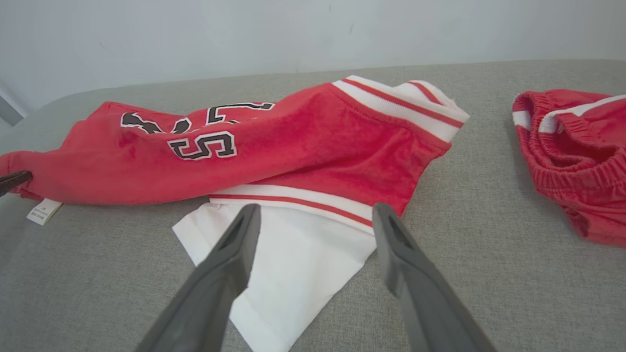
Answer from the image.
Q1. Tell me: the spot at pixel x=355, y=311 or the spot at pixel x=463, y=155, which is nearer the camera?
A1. spot at pixel x=355, y=311

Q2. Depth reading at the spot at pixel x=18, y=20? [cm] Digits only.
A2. 63.3

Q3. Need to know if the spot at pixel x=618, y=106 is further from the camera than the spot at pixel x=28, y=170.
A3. No

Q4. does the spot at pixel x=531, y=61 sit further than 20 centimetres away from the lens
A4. Yes

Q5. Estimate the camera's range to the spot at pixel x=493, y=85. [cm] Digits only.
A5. 30.1

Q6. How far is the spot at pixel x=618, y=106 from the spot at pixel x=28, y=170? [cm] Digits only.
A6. 51.2

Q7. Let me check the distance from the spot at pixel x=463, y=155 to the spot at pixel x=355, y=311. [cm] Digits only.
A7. 15.5

